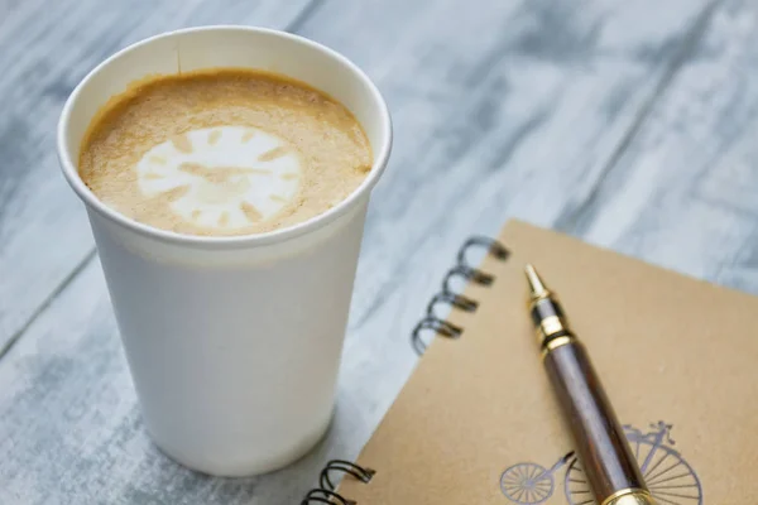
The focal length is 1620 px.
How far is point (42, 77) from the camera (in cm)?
60.5
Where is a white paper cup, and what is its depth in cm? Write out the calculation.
Location: (233, 292)
Opposite edges: (221, 27), (240, 474)
Size in the image = sqrt((240 - 221)^2 + (474 - 27)^2) = 447 px
Actual size: about 12.5 cm
Distance = focal length * actual size / size in the image = 1620 * 12.5 / 447 = 45.3 cm
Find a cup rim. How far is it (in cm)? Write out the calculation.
Location: (226, 240)
Opposite edges: (60, 162), (391, 147)
Size in the image = sqrt((391 - 60)^2 + (162 - 147)^2) = 331 px
Actual size: about 8.5 cm
Distance = focal length * actual size / size in the image = 1620 * 8.5 / 331 = 41.6 cm
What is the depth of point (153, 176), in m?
0.440
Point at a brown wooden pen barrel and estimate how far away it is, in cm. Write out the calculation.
Location: (591, 422)
Opposite edges: (560, 345), (619, 489)
Size in the image = sqrt((619 - 560)^2 + (489 - 345)^2) = 156 px
Actual size: about 4.6 cm
Distance = focal length * actual size / size in the image = 1620 * 4.6 / 156 = 47.8 cm
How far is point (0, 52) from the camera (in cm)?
61.1
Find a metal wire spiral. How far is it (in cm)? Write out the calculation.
Location: (454, 294)
Opposite edges: (416, 351), (492, 239)
Size in the image = sqrt((492 - 416)^2 + (351 - 239)^2) = 135 px
Actual size: about 4.5 cm
Distance = focal length * actual size / size in the image = 1620 * 4.5 / 135 = 54.0 cm
